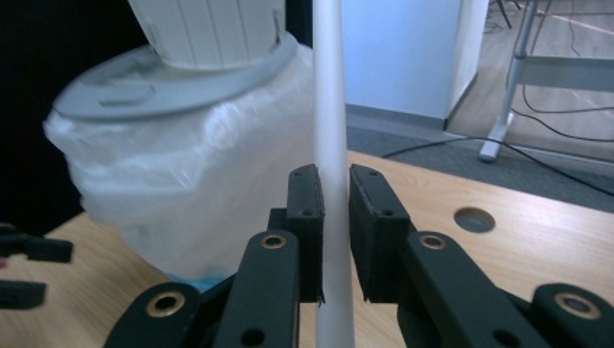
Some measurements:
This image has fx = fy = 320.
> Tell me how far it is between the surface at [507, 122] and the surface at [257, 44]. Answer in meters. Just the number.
1.736
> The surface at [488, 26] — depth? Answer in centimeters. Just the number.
316.3
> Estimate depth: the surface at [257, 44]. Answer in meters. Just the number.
0.326
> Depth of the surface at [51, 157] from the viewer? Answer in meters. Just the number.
1.095
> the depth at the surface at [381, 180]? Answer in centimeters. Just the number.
9.4
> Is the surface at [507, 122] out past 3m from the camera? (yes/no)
No.
